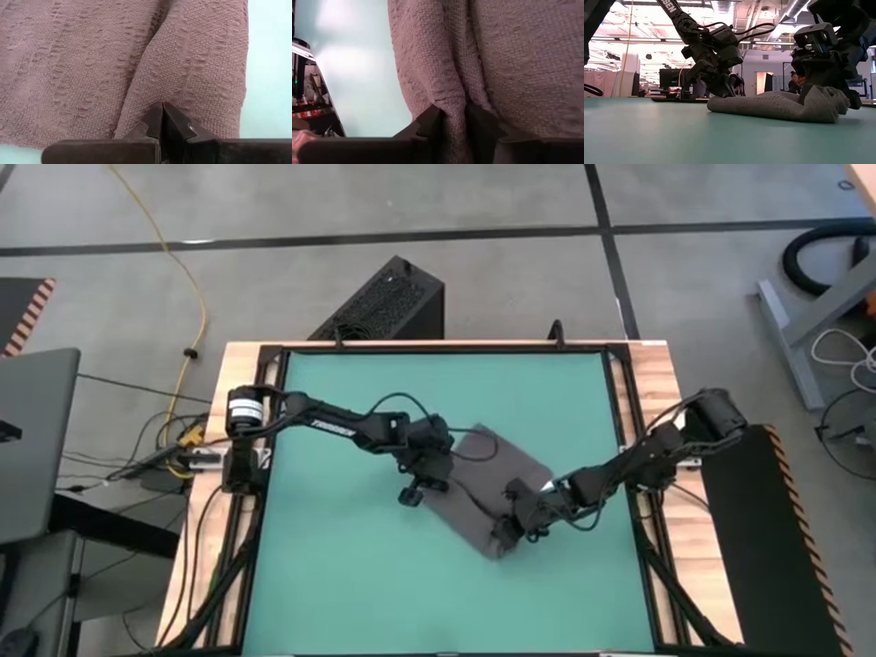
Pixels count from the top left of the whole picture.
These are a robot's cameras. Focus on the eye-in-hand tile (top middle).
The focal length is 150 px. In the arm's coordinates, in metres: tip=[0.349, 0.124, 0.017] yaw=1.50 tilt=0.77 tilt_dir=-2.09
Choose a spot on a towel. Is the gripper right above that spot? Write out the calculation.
Towel: pixel (453, 102)
Where the gripper would land: (464, 104)
Offset right in the picture ≈ 0.011 m, after correcting for the viewing angle (in raw pixels, the point is left of the landing spot)
Offset up in the picture ≈ 0.007 m
Picture right, in the arm's axes = (cos(yaw), sin(yaw)) = (cos(1.50), sin(1.50)) = (0.071, 0.997)
Picture up, in the arm's axes = (-sin(yaw), cos(yaw)) = (-0.997, 0.071)
Move = offset right · picture right + offset up · picture up = 0.011 · (0.071, 0.997) + 0.007 · (-0.997, 0.071) = (-0.006, 0.011) m
Goal = tip + move = (0.349, 0.124) + (-0.006, 0.011) = (0.343, 0.135) m
Distance to move = √((-0.006)² + 0.011²) = 0.013 m
Lined up (within 0.02 m)? 0.013 < 0.02, so yes
